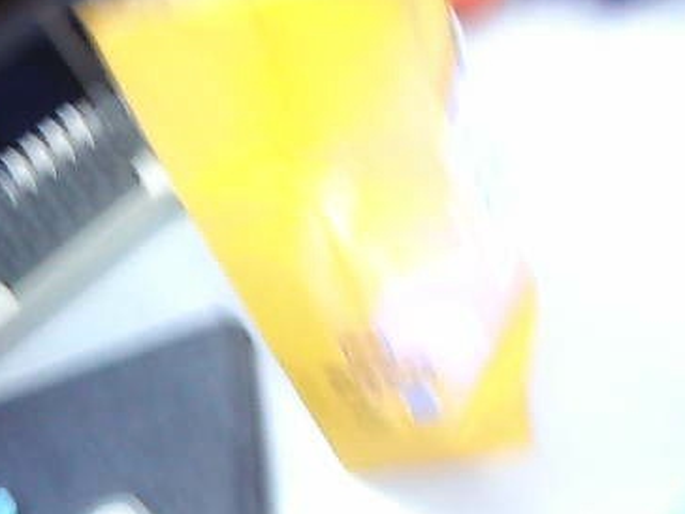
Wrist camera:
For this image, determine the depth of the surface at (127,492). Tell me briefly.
Approximately 46.2 cm.
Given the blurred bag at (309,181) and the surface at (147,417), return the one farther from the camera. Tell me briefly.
The surface at (147,417) is further away.
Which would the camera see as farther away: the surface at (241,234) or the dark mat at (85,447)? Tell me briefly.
The dark mat at (85,447) is deeper.
